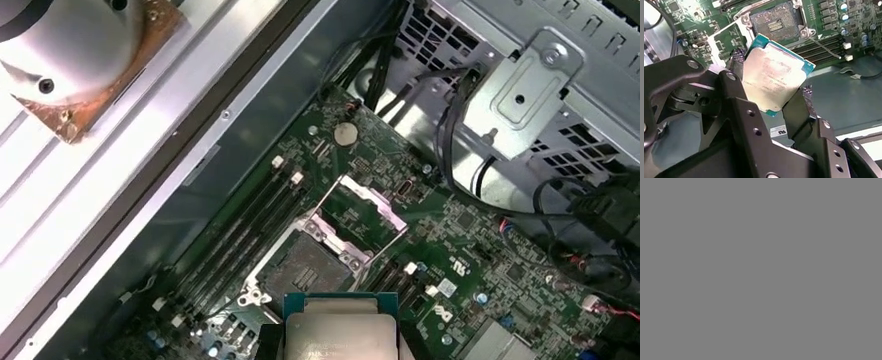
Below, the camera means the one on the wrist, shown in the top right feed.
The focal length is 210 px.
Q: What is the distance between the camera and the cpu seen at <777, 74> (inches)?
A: 5.7 in.
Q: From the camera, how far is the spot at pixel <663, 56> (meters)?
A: 0.343 m.
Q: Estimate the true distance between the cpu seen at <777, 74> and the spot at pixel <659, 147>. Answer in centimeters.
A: 26.3 cm.
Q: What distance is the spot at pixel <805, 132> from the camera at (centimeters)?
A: 12.4 cm.
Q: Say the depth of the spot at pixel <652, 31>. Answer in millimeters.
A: 318 mm.
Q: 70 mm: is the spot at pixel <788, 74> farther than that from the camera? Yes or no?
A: Yes.
